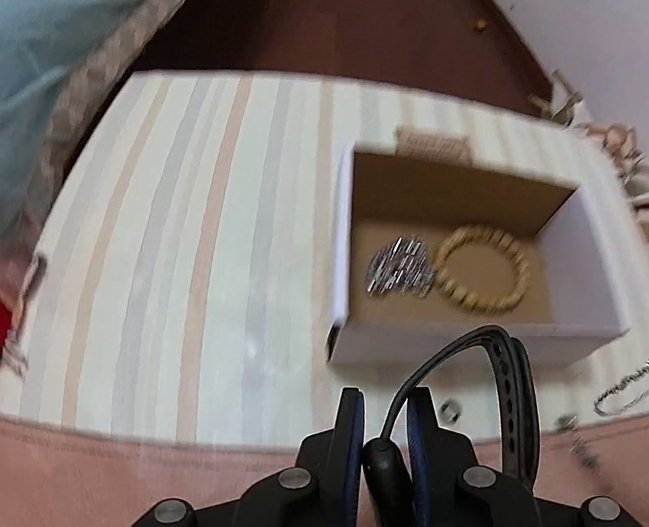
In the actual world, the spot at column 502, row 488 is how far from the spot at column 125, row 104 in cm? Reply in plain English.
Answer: The estimated distance from the spot at column 125, row 104 to the spot at column 502, row 488 is 43.5 cm.
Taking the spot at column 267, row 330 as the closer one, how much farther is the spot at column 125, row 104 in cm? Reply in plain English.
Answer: From the camera, the spot at column 125, row 104 is more distant than the spot at column 267, row 330 by 10.3 cm.
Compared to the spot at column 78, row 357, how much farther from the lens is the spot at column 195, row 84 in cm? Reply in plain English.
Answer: Measured from the camera, the spot at column 195, row 84 sits behind the spot at column 78, row 357 by 14.4 cm.
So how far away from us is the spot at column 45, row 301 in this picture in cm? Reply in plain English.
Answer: The z-distance from the camera to the spot at column 45, row 301 is 25.2 cm.
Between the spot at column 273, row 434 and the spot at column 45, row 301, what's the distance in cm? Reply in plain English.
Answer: The estimated distance from the spot at column 45, row 301 to the spot at column 273, row 434 is 19.6 cm.
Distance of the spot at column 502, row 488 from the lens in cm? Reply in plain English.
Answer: From the lens, the spot at column 502, row 488 is about 6.7 cm away.
